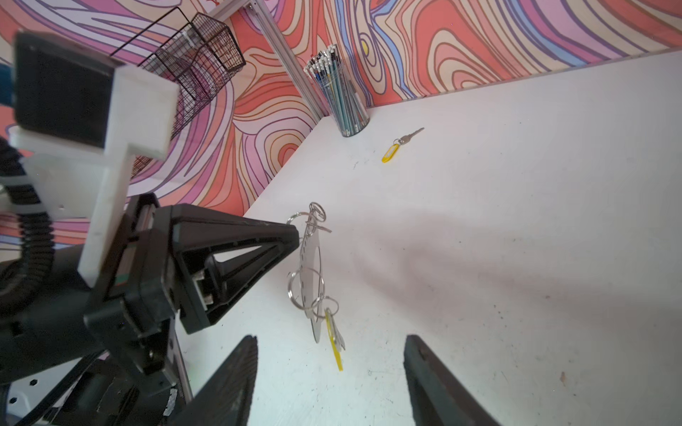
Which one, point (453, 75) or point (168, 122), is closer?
point (168, 122)

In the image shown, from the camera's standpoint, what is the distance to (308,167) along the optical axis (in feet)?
2.164

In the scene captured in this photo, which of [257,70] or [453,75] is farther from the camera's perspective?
[257,70]

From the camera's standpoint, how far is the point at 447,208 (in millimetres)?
339

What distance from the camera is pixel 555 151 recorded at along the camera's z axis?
30.3cm

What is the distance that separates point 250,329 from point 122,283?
13.51 inches

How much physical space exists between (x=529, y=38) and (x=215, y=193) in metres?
0.763

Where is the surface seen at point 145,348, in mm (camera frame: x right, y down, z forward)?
(-90, 63, 118)

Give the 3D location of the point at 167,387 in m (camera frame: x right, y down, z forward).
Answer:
(-0.084, 0.086, 0.126)

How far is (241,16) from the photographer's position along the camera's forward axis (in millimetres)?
665

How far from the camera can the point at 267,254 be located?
0.174m

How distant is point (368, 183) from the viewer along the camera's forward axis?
1.553 feet

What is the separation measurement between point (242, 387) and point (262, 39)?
33.34 inches

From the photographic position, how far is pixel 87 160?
93mm

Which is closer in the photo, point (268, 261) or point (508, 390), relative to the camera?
point (268, 261)

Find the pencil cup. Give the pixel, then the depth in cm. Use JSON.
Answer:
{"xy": [341, 99], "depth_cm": 57.3}

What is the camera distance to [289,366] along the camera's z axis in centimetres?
32.5

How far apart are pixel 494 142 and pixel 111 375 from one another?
0.634 m
